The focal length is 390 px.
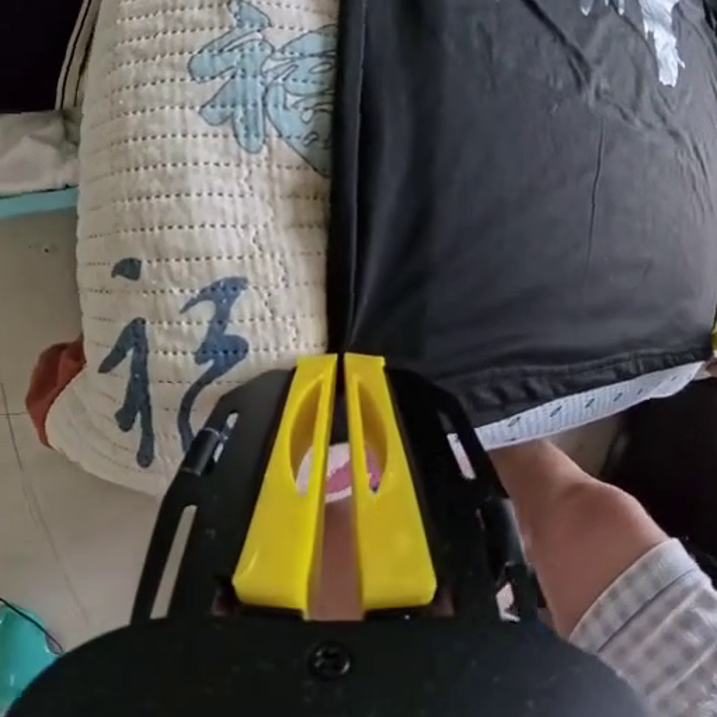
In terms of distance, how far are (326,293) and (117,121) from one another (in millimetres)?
127

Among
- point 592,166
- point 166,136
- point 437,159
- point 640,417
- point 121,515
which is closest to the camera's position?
point 166,136

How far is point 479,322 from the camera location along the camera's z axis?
0.670 feet

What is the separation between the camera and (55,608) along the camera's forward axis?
25.14 inches

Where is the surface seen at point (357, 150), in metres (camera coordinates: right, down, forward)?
(0.000, -0.091, 0.158)

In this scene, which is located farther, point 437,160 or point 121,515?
point 121,515

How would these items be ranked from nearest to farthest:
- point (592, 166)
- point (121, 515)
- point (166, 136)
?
point (166, 136)
point (592, 166)
point (121, 515)

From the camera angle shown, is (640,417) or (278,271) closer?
(278,271)

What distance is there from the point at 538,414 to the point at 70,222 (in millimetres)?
645

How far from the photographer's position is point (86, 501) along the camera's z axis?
0.618m

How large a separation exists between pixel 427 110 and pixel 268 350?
0.438ft

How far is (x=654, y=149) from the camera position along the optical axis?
0.776ft

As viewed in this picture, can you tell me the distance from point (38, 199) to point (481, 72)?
36.3 cm

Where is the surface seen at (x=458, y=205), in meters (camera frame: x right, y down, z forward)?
(0.049, -0.074, 0.180)

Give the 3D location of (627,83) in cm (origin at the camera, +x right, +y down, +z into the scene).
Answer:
(20.5, -20.3, 21.0)

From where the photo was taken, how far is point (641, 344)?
0.948 feet

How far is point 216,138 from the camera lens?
144mm

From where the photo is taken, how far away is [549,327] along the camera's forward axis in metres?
0.227

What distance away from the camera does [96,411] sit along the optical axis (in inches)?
7.21

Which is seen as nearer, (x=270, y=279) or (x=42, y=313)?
(x=270, y=279)

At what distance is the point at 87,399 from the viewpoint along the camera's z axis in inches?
8.27

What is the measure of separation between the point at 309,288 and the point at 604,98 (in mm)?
240

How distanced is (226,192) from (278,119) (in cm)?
3.9
